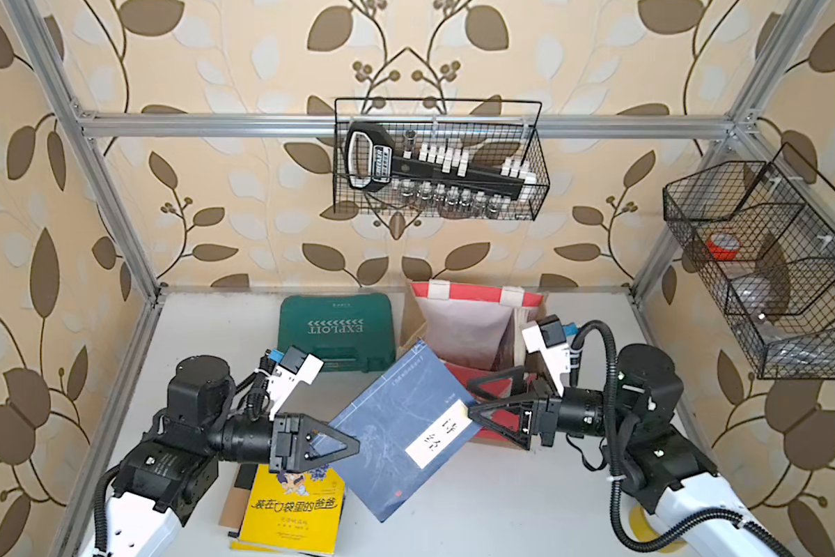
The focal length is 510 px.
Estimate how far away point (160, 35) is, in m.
0.83
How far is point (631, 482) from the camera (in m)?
0.55
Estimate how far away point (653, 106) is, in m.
0.91
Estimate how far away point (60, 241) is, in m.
0.90
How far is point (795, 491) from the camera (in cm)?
81.8
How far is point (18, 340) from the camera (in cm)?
80.4
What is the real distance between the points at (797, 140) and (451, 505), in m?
0.80
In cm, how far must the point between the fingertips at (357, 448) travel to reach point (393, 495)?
6.9
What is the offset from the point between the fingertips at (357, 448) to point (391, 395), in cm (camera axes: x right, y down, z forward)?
4.0, -6.2, 0.8
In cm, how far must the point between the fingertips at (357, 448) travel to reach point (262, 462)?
11.1
